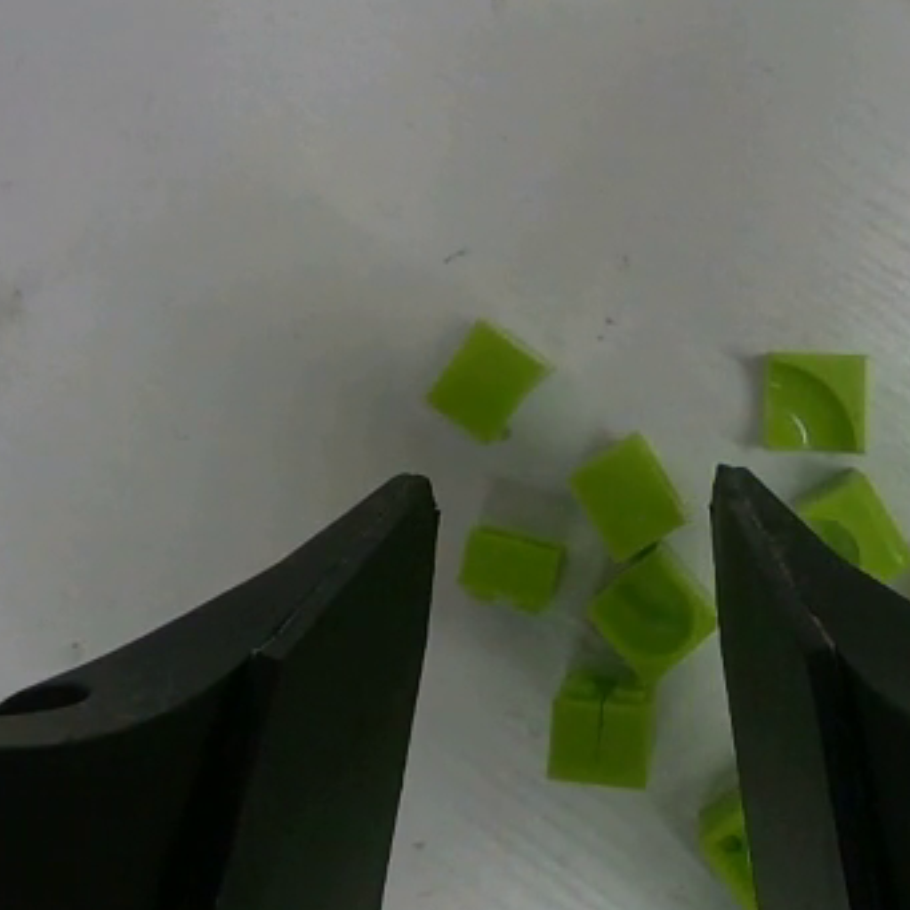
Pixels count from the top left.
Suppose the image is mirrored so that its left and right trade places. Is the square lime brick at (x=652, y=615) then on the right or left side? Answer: Left.
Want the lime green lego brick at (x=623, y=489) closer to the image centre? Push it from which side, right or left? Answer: Right.
